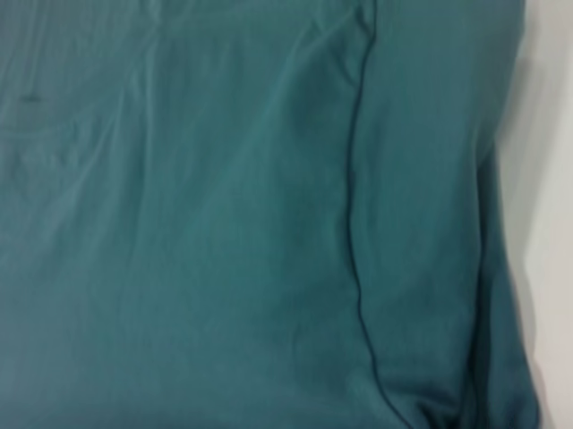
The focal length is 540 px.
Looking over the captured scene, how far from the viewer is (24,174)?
391mm

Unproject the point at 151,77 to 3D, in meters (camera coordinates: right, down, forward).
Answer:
(-0.087, -0.087, 0.339)

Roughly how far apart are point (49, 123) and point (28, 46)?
0.097 m

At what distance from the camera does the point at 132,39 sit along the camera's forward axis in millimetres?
364

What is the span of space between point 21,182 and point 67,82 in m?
0.079

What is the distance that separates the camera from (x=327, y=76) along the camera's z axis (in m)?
0.273

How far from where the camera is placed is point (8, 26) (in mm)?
481

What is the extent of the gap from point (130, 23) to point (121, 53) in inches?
0.84

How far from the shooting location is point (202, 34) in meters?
0.327

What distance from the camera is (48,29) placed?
43.5cm

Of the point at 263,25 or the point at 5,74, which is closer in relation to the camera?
the point at 263,25

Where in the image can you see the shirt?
(198, 232)

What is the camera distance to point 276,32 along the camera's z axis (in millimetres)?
297

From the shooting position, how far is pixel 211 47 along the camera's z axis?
0.322 metres

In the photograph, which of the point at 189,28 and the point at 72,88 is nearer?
the point at 189,28

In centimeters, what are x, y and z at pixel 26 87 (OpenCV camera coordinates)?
(-20.9, -10.2, 43.1)

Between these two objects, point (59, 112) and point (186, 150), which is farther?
point (59, 112)
